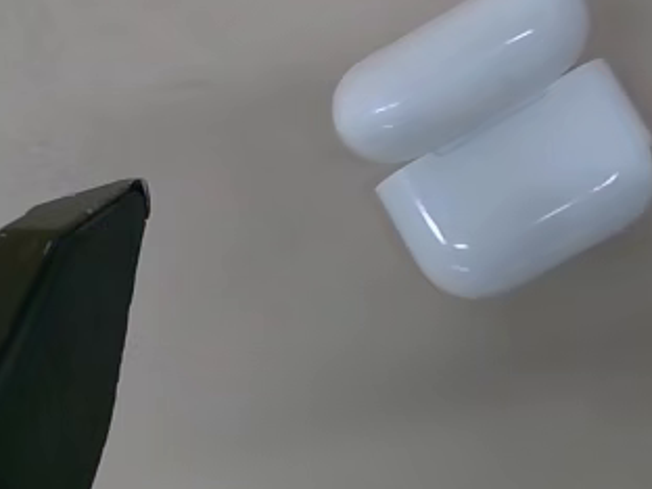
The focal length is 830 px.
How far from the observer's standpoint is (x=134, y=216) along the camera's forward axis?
0.10 metres

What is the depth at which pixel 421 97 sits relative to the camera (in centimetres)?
14.4

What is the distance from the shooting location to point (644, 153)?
0.474 ft

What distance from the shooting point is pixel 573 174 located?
0.473 feet

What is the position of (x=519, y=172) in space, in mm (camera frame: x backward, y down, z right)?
(-146, -13, 35)

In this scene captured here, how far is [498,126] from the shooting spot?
0.15m

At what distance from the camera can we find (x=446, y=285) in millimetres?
150

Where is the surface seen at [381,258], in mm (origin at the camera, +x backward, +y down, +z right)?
(-161, 2, 11)

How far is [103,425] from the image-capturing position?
0.283ft

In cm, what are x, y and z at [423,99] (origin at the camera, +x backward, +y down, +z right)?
(-14.4, -2.6, 1.7)

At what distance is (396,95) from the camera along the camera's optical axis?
145mm

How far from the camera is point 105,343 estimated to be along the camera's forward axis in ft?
0.28
